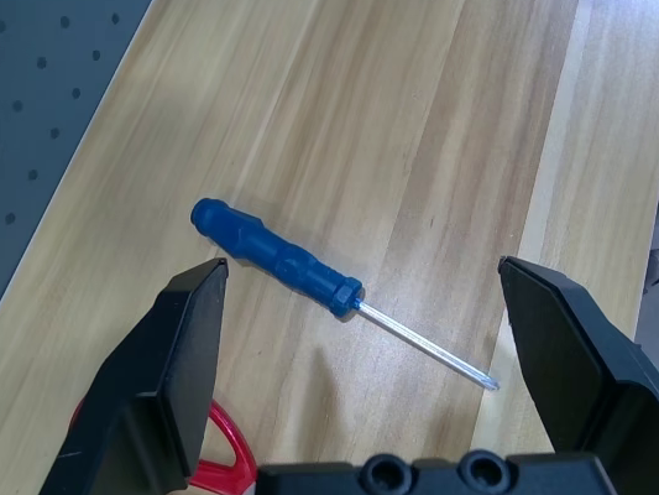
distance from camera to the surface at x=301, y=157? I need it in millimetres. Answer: 250 millimetres
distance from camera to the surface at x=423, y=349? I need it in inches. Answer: 8.4 inches
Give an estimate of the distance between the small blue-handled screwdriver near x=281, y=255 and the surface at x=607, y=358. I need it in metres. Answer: 0.153 metres
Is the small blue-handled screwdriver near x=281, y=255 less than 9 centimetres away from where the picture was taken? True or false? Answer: false
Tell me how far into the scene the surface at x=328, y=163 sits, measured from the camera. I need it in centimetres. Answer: 24.6 centimetres
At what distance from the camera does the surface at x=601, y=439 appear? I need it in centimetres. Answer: 8.4 centimetres
